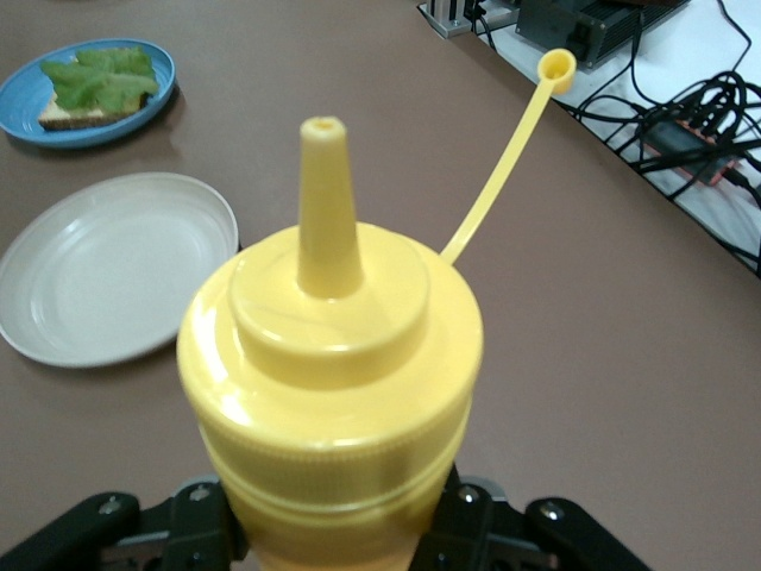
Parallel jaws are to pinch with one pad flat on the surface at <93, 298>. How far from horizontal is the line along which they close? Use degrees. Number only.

90

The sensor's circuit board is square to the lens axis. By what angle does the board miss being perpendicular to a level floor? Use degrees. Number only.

56

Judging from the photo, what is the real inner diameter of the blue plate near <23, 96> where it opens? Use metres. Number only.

0.189

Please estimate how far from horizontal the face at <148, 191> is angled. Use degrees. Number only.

29

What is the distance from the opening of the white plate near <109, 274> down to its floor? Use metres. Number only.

0.020

